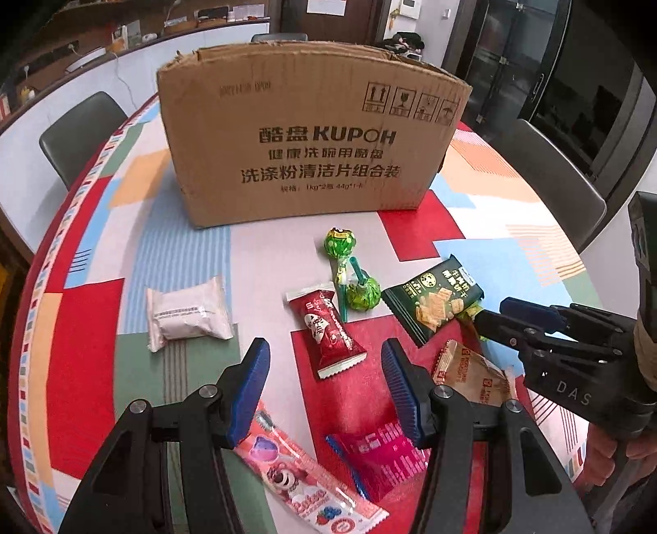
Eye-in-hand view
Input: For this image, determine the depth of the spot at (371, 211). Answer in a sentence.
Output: The spot at (371, 211) has a depth from the camera of 24.6 cm.
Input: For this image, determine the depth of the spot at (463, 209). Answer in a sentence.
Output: The spot at (463, 209) has a depth from the camera of 27.4 cm.
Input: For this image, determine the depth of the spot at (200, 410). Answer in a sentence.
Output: The spot at (200, 410) has a depth from the camera of 6.4 cm.
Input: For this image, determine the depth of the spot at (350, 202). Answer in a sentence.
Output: The spot at (350, 202) has a depth from the camera of 22.6 cm.
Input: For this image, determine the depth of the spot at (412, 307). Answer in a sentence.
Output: The spot at (412, 307) has a depth from the camera of 18.4 cm.
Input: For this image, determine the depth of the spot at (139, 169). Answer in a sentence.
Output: The spot at (139, 169) has a depth from the camera of 26.1 cm.
